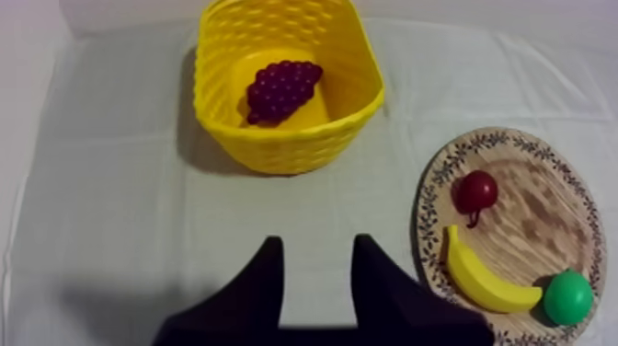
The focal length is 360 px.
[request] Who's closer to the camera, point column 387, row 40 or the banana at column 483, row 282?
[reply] banana at column 483, row 282
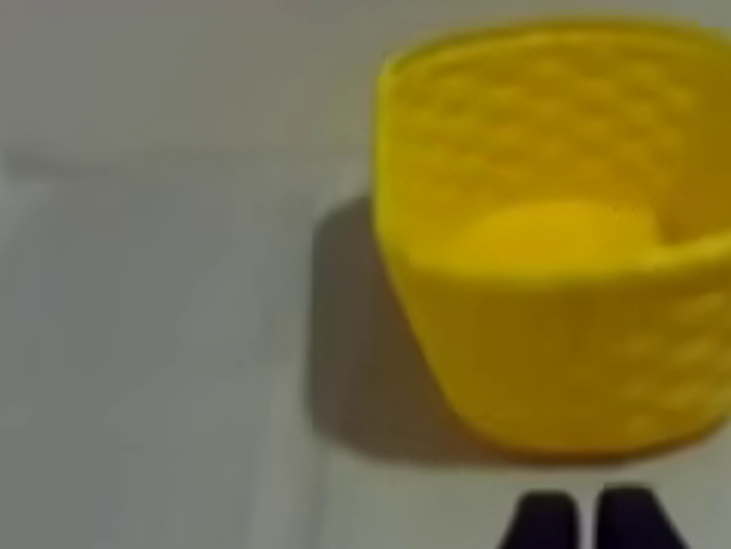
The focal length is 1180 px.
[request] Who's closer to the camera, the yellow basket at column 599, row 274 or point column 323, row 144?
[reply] yellow basket at column 599, row 274
